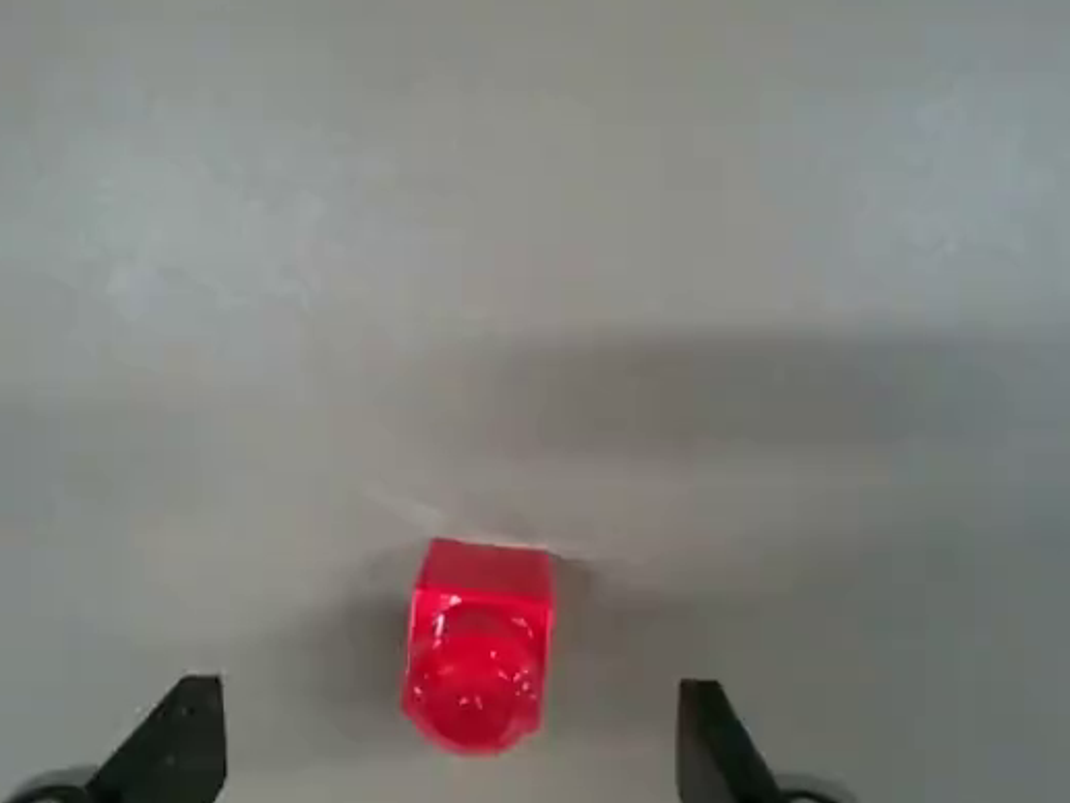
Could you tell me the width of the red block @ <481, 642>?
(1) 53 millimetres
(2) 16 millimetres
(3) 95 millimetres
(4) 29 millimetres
4
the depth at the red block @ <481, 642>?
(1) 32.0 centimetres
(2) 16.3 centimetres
2
